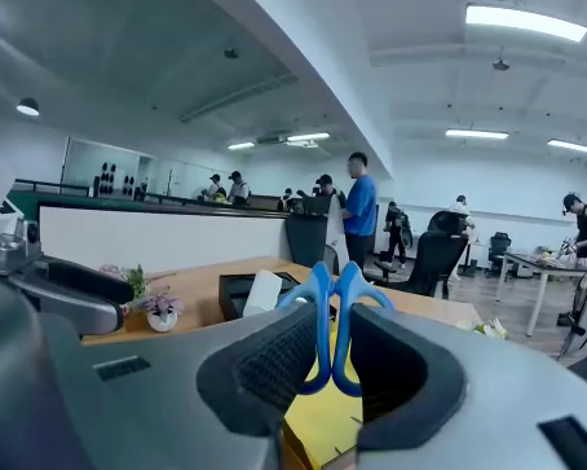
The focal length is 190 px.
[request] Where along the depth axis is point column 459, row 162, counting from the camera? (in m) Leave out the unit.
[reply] 3.312
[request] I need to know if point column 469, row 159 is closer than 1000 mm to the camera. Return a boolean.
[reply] False
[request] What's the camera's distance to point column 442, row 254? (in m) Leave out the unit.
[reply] 1.105
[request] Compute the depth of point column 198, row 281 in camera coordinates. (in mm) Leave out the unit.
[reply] 656
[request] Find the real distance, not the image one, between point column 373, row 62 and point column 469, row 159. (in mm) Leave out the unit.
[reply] 3226
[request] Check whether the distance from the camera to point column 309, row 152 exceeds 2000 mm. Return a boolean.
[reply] True
